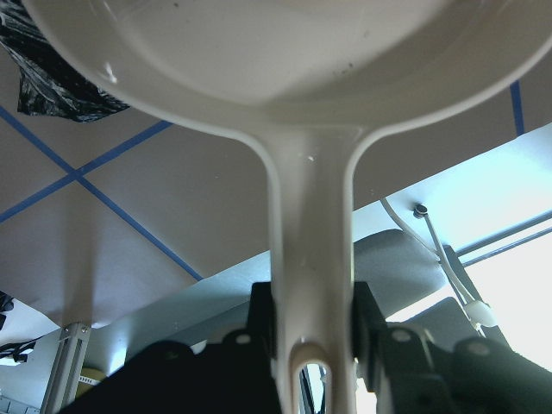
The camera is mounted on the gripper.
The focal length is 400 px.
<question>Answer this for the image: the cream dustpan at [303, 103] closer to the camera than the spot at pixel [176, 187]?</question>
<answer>Yes.</answer>
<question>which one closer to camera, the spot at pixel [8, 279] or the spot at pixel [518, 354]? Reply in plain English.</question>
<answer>The spot at pixel [518, 354] is closer.</answer>
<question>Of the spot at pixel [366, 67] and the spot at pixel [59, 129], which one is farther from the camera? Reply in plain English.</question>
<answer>The spot at pixel [59, 129] lies farther out.</answer>
